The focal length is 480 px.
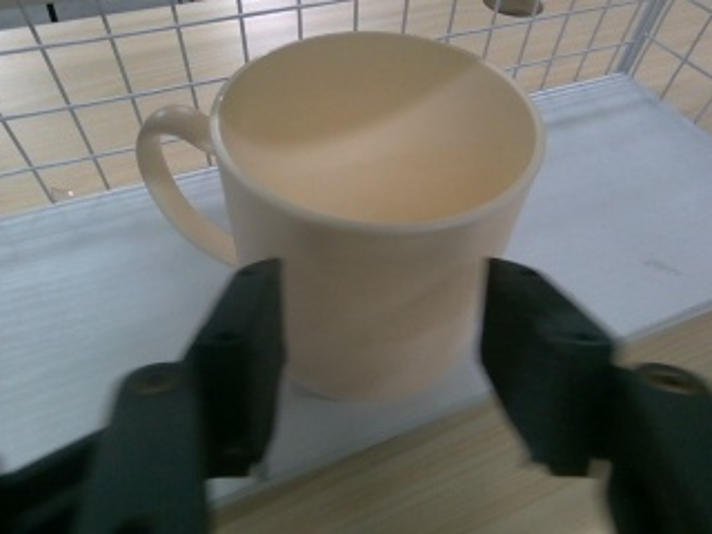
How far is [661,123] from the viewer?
285 mm

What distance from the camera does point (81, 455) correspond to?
6.2 centimetres

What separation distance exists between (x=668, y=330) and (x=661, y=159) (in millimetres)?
103

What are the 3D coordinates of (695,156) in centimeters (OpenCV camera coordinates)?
(18.3, -6.0, 26.7)

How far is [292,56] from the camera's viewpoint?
0.465 feet

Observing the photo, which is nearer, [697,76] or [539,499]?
[539,499]

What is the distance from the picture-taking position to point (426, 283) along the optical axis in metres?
0.10

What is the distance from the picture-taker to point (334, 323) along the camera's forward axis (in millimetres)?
111

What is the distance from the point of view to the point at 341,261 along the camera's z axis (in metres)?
0.09

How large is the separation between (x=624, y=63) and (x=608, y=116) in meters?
0.06

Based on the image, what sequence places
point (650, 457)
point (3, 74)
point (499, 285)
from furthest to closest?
point (3, 74)
point (499, 285)
point (650, 457)

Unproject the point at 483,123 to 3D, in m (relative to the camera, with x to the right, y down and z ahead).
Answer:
(0.037, -0.042, 0.142)

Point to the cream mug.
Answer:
(370,212)

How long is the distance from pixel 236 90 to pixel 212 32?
0.28 metres

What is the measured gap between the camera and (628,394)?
0.221 ft

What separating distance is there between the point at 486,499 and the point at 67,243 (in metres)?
0.20

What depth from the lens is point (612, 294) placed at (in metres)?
0.21

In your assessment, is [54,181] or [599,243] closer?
[599,243]
